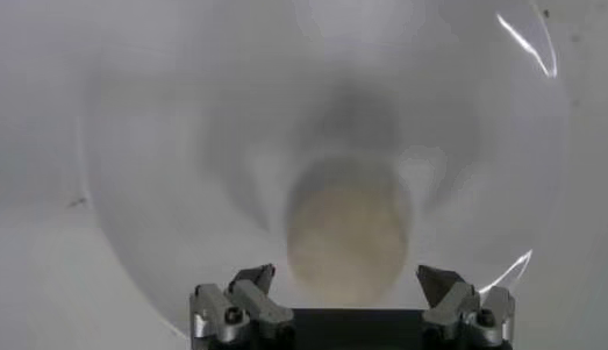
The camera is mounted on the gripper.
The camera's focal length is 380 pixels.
Q: Say how far the surface at (80, 66) is from the baozi at (348, 234).
A: 20.1 centimeters
B: 4.2 centimeters
C: 2.0 centimeters
D: 9.2 centimeters
A: A
Q: The surface at (173, 305) or the surface at (488, 254), which one's closer?
A: the surface at (488, 254)
B: the surface at (173, 305)
A: B
Q: Report the point-to-point distance between the surface at (549, 248) and the plate at (186, 155).
A: 18.4 centimeters
B: 26.8 centimeters
A: B
Q: Is the surface at (600, 302) more in the foreground than the surface at (217, 38)?
A: No
B: Yes
A: A
